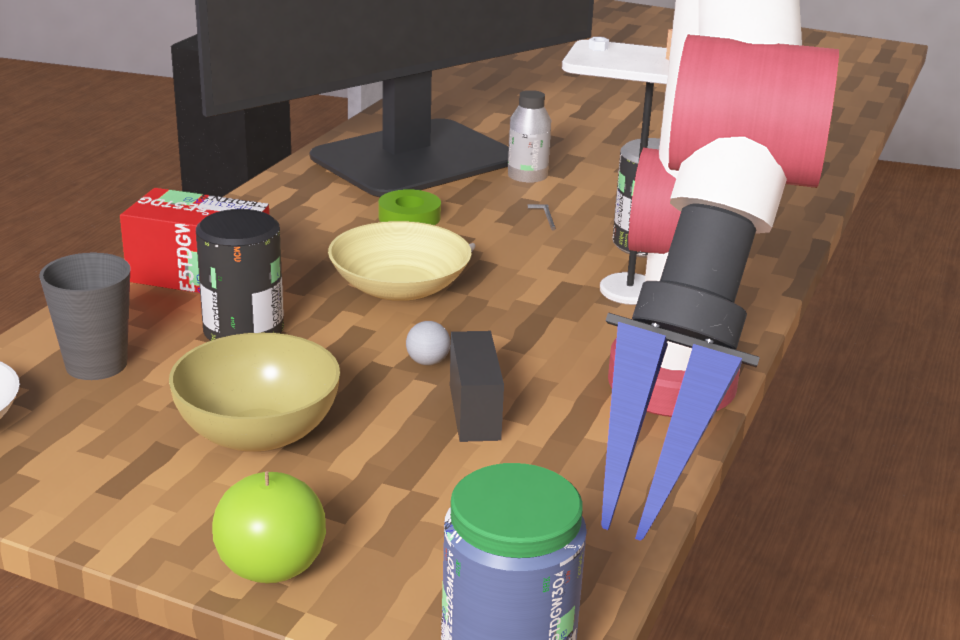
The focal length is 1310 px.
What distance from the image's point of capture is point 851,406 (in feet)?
8.64

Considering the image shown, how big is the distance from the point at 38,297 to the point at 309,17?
1708 mm

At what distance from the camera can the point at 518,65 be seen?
77.38 inches

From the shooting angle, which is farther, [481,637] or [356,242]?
[356,242]

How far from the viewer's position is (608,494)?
0.80 metres

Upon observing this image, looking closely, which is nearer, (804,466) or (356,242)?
(356,242)

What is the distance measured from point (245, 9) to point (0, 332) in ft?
5.35

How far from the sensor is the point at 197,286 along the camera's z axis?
1282 mm

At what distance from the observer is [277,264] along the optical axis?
1.18 meters

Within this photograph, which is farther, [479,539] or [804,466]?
[804,466]

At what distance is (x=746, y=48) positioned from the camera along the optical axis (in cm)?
80.4

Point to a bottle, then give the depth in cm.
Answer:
[529,139], 153.9 cm

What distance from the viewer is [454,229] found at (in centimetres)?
143.9

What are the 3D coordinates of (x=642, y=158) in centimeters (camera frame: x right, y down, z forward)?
(13.1, -13.0, 106.0)

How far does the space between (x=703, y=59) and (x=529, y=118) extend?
73.9 centimetres

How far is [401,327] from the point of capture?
123.9 centimetres

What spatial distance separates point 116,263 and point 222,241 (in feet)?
0.31

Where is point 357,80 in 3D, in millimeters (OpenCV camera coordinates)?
(-141, -275, 1511)
